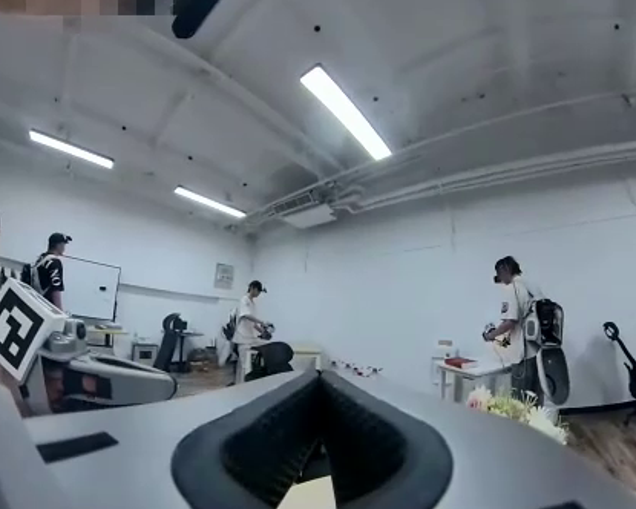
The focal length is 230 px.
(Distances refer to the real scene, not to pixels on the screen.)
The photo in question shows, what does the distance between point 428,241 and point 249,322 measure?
110.76 inches

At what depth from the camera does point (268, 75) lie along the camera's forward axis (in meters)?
2.24

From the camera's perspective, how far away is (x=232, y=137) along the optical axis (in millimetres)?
3041

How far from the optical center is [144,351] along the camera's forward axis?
3328 millimetres

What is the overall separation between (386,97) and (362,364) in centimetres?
371.5

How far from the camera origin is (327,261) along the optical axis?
13.800 feet

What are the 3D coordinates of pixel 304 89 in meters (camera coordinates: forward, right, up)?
(2.440, -0.171, 1.984)

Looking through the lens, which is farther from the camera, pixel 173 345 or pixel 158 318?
pixel 158 318

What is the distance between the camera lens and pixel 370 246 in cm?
372.6

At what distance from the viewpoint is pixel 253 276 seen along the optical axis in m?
5.53

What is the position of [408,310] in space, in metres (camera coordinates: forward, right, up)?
(3.044, 1.264, -0.782)

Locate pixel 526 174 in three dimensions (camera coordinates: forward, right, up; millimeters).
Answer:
(2097, 2470, 971)

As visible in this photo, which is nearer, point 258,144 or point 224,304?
point 258,144

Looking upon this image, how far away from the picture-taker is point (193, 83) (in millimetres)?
2064

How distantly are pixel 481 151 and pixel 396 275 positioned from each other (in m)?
2.28

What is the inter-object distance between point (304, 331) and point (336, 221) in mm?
2147

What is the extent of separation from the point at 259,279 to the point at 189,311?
173.2cm

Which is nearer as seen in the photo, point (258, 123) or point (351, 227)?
point (258, 123)

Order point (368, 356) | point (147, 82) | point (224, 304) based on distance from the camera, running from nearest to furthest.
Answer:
point (147, 82)
point (368, 356)
point (224, 304)

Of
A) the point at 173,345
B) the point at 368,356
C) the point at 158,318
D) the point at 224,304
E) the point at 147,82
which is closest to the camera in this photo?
the point at 173,345

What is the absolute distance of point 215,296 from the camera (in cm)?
491.1

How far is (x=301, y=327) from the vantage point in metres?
4.16

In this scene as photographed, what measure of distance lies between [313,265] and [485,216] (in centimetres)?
298.1
